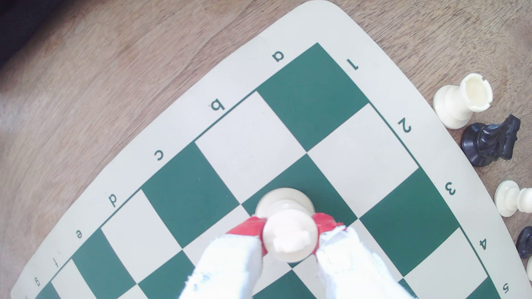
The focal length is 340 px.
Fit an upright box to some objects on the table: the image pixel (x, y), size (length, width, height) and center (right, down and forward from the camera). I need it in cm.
- black chess piece: [482, 144]; [2.0, 1.5, 3.8]; [9.7, -0.4, 12.2] cm
- white chess pawn: [454, 105]; [1.9, 1.9, 3.3]; [8.4, -2.1, 12.7] cm

